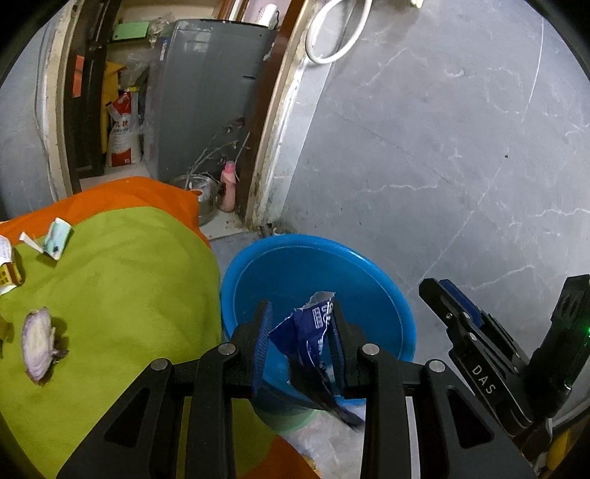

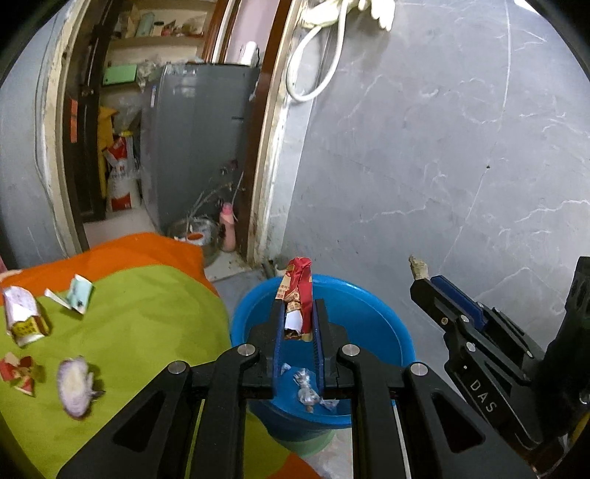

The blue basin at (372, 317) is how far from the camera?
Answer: 36.9 cm
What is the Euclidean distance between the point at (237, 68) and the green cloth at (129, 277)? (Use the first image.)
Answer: 101.1 cm
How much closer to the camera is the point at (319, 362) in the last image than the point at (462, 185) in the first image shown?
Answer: 32.6 cm
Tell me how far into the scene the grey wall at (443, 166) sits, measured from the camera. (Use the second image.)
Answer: 43.1 cm
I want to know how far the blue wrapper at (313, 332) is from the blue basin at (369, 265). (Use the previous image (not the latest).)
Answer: 28.6 cm
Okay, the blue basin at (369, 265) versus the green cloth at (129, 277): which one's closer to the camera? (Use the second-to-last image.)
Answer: The green cloth
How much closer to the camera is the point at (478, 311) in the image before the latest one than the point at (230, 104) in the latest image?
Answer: 69.9 cm
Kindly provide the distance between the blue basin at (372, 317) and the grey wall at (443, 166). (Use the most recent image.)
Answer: 38.8 cm
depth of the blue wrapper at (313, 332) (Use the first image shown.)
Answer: 10.1 cm
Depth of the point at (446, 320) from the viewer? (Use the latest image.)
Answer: 11.0 cm
